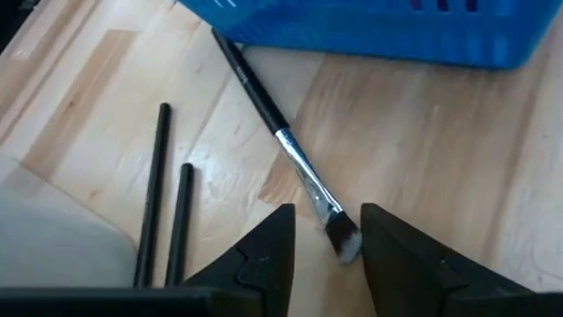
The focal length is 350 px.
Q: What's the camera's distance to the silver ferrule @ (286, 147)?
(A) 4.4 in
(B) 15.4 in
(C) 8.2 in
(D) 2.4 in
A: (A)
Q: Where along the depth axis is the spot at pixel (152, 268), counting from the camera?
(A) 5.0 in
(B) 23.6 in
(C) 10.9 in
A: (A)
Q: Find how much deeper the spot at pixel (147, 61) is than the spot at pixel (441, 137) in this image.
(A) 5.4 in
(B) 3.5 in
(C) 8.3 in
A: (B)
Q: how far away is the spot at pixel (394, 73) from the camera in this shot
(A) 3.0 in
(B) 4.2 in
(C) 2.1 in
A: (B)
